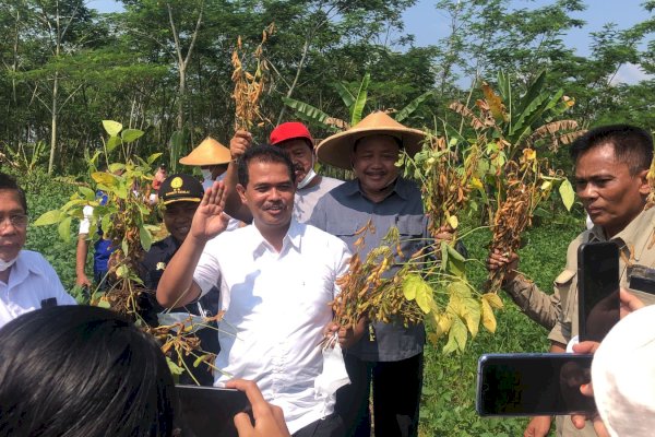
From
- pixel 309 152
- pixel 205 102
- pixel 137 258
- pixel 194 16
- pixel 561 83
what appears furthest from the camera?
pixel 205 102

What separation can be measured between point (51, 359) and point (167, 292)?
1.26 metres

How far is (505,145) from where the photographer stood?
2242 millimetres

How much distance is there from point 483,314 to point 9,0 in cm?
2335

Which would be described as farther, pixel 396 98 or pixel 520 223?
pixel 396 98

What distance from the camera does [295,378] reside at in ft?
6.98

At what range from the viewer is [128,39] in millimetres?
20219

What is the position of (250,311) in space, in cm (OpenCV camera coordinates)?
(-27, 32, 215)

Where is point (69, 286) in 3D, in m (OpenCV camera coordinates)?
(-2.35, 0.62, 5.67)

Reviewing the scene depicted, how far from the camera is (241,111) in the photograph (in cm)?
250

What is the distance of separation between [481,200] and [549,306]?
50 centimetres

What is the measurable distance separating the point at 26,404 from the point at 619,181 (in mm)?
1877

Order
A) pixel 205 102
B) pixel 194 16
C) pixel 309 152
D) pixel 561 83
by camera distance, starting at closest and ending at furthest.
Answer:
pixel 309 152 → pixel 561 83 → pixel 194 16 → pixel 205 102

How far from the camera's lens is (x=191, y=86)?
22.6 m

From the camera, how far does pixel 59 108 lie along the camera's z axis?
22938 millimetres

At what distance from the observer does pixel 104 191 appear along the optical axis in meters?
2.08

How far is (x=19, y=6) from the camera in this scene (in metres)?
21.5

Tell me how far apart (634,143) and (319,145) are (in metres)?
1.61

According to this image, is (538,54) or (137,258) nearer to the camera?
(137,258)

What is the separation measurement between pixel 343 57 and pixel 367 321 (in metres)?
18.4

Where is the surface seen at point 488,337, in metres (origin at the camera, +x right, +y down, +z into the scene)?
(1.29, 0.95, 5.00)

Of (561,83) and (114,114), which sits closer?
(561,83)

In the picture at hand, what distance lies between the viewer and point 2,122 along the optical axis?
22906 millimetres
